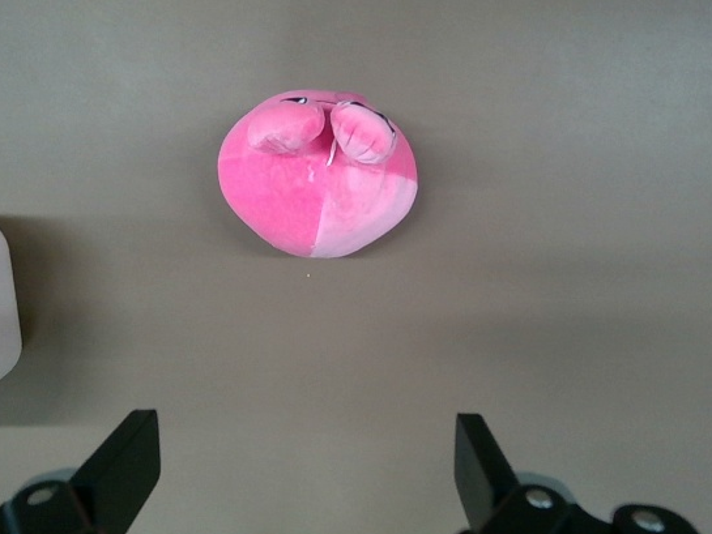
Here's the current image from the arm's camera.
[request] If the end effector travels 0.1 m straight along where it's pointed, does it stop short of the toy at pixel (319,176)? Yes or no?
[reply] Yes.
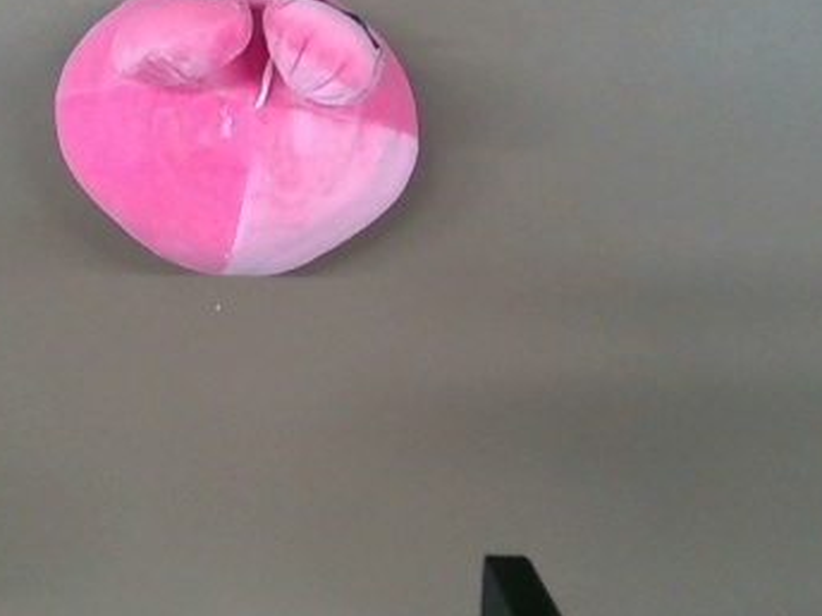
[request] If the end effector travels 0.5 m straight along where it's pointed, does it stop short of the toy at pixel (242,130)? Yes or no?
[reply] No.
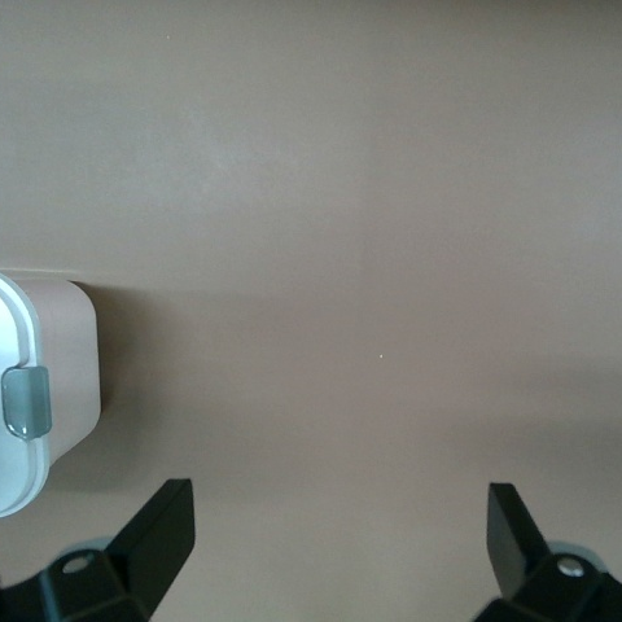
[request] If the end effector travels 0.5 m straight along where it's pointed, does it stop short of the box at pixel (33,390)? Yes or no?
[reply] No.
